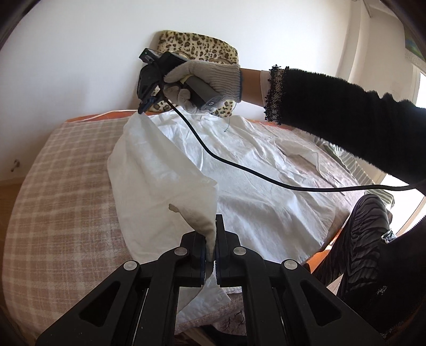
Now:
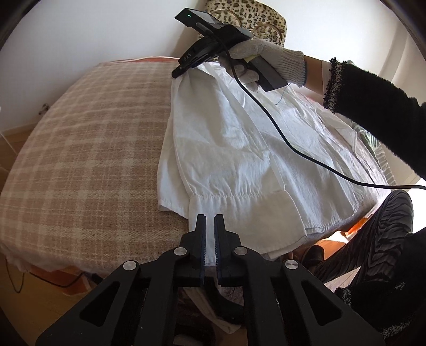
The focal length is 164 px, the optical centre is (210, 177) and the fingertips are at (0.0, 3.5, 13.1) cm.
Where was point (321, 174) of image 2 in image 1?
[283, 222]
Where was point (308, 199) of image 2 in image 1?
[273, 250]
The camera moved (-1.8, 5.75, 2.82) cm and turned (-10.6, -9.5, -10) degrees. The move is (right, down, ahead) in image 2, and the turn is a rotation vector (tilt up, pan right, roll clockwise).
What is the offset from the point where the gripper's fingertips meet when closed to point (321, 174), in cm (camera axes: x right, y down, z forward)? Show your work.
Same point in image 1: (283, 222)
Lens distortion: too large to triangulate
Depth by eye ≈ 21.4 cm
Right of the camera ≈ 17.2 cm
Down from the camera ≈ -0.4 cm
Offset = (right, down, depth) - fingertips = (17.2, -0.4, 21.4) - (0.0, 3.5, 13.1) = (17.2, -3.9, 8.3) cm
Would closing now pinch that exact spot? no
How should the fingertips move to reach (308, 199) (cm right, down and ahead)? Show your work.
Same point in image 1: (273, 250)
Lens distortion: too large to triangulate
Depth by eye ≈ 18.8 cm
Right of the camera ≈ 13.0 cm
Down from the camera ≈ 2.9 cm
Offset = (right, down, depth) - fingertips = (13.0, 2.9, 18.8) - (0.0, 3.5, 13.1) = (13.0, -0.6, 5.7) cm
Would closing now pinch that exact spot? no
